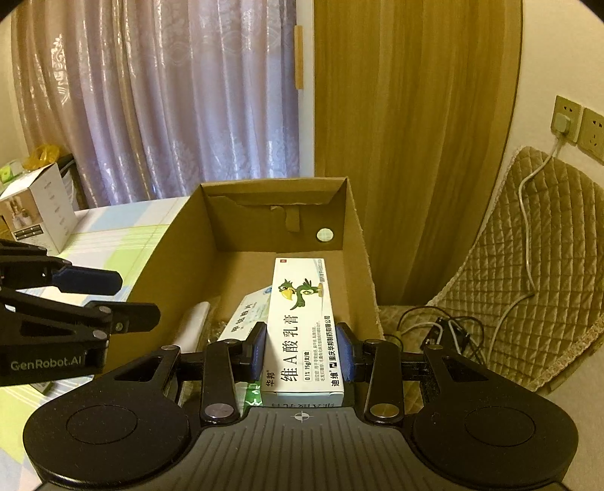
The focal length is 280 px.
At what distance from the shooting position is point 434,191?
641mm

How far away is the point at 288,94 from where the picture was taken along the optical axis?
1182 millimetres

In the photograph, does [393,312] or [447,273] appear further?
[447,273]

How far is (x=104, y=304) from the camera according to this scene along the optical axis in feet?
0.40

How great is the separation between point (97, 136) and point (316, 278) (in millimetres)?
1664

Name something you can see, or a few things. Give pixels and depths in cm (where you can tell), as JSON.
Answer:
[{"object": "white roll", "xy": [194, 325], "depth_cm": 28.8}, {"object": "green bird", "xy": [302, 302], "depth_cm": 15.5}, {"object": "white-and-green medicine box", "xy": [245, 314], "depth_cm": 29.1}, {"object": "open cardboard box", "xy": [177, 261], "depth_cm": 31.7}, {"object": "white product carton", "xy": [38, 212]}]

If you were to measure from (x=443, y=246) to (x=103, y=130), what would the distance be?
1682 mm

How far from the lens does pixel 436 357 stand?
80mm

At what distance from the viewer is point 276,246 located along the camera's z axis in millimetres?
444

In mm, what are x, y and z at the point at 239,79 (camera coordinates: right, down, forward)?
(-295, -866, 1126)

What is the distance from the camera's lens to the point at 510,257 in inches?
19.92

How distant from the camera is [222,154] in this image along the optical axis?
1.39 metres

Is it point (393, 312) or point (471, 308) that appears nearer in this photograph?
point (471, 308)

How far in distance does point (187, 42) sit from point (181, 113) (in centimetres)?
38.5

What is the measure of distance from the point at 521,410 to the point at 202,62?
1.51 meters

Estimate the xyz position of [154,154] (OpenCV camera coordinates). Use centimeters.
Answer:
(-80.1, -57.9, 130.8)

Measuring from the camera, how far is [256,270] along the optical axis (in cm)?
42.6

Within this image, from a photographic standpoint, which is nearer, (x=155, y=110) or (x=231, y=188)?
(x=231, y=188)
